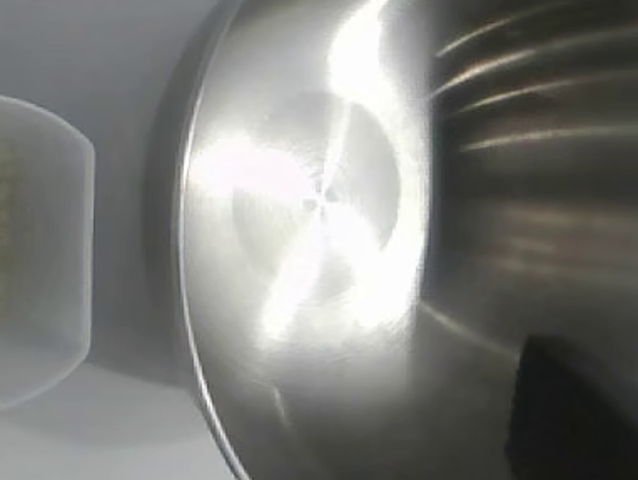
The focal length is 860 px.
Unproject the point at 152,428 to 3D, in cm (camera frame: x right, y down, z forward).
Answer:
(-6.0, 6.9, 31.4)

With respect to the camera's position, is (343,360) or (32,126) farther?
(343,360)

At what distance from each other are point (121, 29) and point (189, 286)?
0.094 meters

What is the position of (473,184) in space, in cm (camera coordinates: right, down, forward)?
(6.3, -2.3, 35.7)

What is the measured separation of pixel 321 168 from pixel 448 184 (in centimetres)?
5.7

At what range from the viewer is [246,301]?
32.4cm

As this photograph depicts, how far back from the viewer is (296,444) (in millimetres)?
314

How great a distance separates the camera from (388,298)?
1.166 ft

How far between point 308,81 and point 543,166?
0.099m

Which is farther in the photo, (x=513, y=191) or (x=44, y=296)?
(x=513, y=191)

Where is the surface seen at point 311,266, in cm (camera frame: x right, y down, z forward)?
(-0.3, 1.0, 33.7)

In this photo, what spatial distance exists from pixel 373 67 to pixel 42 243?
0.143 metres

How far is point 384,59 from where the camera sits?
337 millimetres

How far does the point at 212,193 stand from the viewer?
31.2 cm

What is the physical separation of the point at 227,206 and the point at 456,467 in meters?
0.125

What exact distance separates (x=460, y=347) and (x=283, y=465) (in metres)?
0.097

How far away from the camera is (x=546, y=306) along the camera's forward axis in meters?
0.348

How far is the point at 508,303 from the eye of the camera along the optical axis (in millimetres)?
354

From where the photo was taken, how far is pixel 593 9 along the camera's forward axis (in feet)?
1.039

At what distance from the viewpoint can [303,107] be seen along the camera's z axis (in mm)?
328
